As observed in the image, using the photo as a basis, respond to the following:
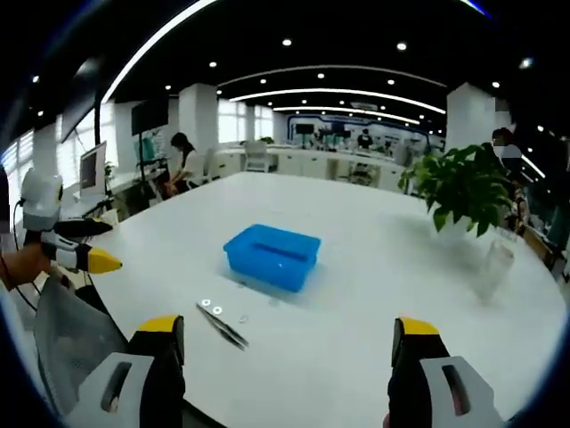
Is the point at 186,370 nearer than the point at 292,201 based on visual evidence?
Yes

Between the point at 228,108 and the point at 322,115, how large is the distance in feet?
9.700

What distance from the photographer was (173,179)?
79.17 inches

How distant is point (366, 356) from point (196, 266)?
367mm

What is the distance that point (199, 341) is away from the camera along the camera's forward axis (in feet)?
0.721

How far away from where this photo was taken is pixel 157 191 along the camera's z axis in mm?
1959

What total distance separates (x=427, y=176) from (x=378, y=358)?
0.515 metres

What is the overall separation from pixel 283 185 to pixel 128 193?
95.11 inches

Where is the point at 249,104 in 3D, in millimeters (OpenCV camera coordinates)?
(-1259, -4213, 5316)

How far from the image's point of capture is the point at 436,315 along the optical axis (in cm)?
24.4

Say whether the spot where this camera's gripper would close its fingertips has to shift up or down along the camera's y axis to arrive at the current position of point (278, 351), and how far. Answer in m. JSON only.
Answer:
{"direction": "down", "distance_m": 0.106}

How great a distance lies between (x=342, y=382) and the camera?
0.570 feet

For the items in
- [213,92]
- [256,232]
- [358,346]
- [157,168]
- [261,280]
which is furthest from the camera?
[213,92]

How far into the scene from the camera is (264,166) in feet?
9.960

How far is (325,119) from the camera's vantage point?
508.2 centimetres

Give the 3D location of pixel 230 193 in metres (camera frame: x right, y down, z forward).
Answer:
(-0.262, -0.166, 0.835)

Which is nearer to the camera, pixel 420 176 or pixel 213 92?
pixel 420 176

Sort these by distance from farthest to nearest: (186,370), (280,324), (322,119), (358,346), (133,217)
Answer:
(322,119)
(133,217)
(280,324)
(358,346)
(186,370)

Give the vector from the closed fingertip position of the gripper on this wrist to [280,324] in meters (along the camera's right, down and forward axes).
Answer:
(-0.014, 0.083, 0.137)

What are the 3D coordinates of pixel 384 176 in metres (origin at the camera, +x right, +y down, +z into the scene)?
(1.367, -0.743, 2.329)

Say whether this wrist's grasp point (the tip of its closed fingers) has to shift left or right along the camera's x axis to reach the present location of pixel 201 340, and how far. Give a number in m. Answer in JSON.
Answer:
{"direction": "left", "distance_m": 0.129}

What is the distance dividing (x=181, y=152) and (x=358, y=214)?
86.20 inches

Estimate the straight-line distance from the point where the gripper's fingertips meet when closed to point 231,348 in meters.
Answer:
0.162

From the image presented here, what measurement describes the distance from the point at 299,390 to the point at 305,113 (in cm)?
643.6

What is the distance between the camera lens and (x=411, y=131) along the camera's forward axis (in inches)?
161.06

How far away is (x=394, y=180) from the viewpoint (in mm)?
2261

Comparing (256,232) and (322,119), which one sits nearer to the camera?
(256,232)
